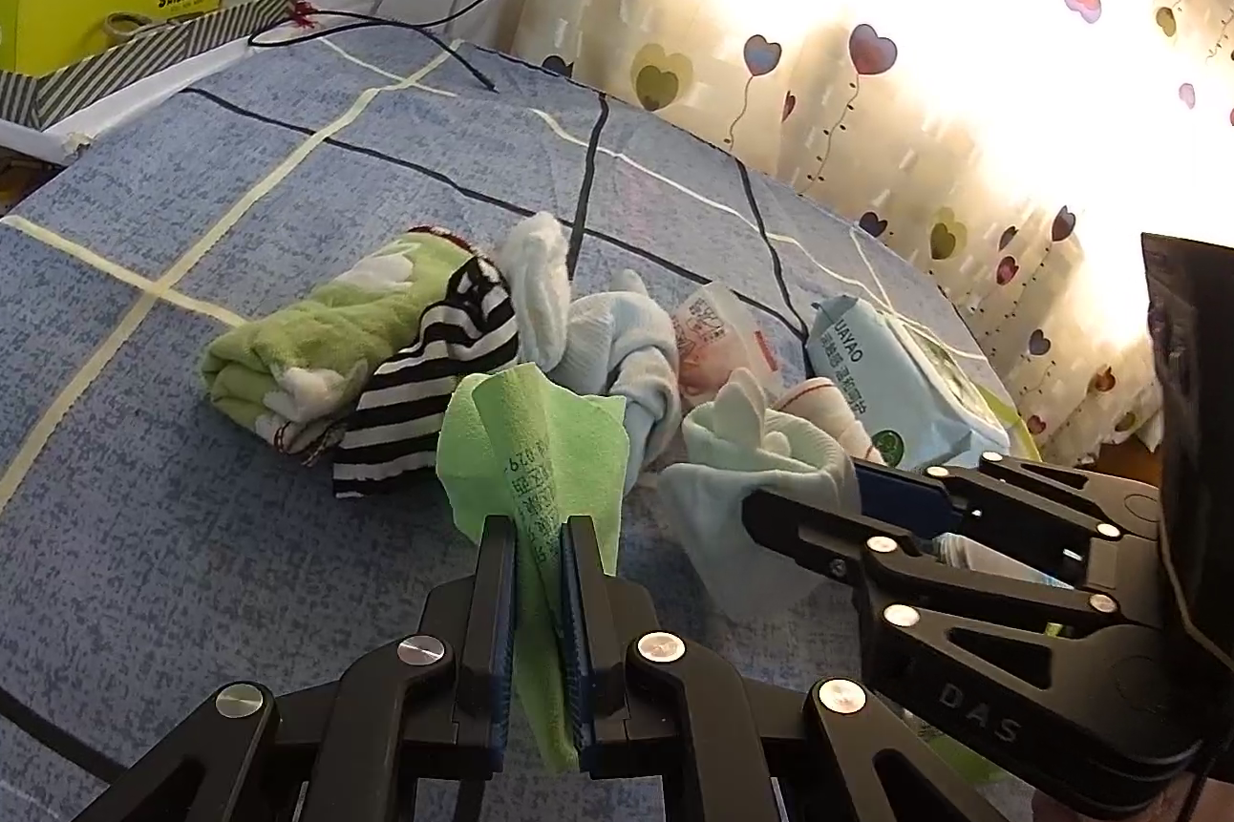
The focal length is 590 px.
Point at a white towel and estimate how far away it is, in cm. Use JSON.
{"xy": [540, 278], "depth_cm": 18.7}
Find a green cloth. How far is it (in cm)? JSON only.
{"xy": [535, 451], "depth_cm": 12.1}
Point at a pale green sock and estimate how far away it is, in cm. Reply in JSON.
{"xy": [736, 469], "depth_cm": 17.3}
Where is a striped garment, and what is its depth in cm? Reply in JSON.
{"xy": [431, 378], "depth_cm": 16.4}
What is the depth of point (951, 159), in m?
0.581
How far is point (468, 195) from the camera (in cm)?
31.8
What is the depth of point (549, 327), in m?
0.193
